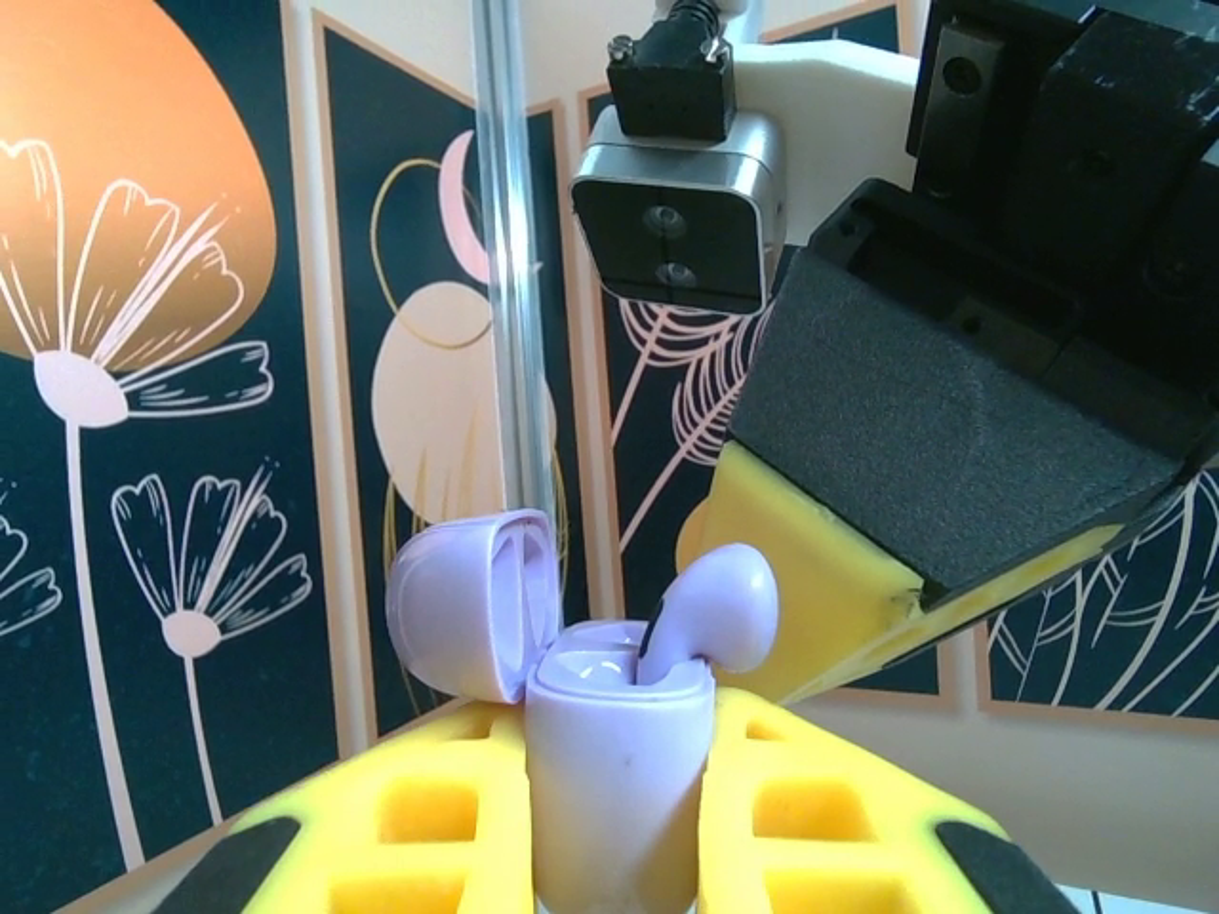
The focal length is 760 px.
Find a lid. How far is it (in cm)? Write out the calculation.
Pixel: (471, 595)
Opposite edges: (474, 518), (474, 697)
Apparent size = 697 - 518 = 179 px
Real size ≈ 1.9 cm
Depth = focal length · real size / apparent size = 760 · 1.9 / 179 = 8.1 cm
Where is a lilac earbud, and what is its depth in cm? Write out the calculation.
Pixel: (717, 614)
Opposite edges: (696, 561), (710, 661)
Apparent size = √((710 - 696)² + (661 - 561)²) = 101 px
Real size ≈ 1.1 cm
Depth = focal length · real size / apparent size = 760 · 1.1 / 101 = 8.3 cm
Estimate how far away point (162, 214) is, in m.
0.499
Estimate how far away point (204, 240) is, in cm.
52.6
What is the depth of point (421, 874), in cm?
5.7
